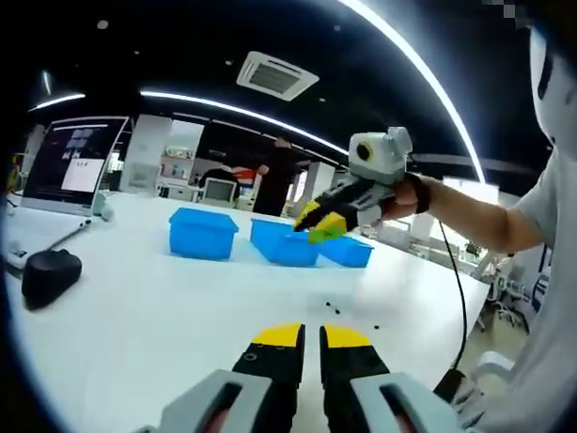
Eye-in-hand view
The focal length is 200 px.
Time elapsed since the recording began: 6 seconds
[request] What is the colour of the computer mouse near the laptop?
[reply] The computer mouse is black.
[request] the spot at pixel <209, 156> further from lens than the white table near <160, 311>
[reply] Yes
[request] Hey, which is nearer the camera, the spot at pixel <182, 137> or the spot at pixel <293, 77>?
[reply] spot at pixel <293, 77>
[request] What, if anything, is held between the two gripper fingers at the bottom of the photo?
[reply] The gripper at the bottom of the photo is not holding anything.
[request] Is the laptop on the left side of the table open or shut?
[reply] Open
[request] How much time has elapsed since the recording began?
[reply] 6 seconds
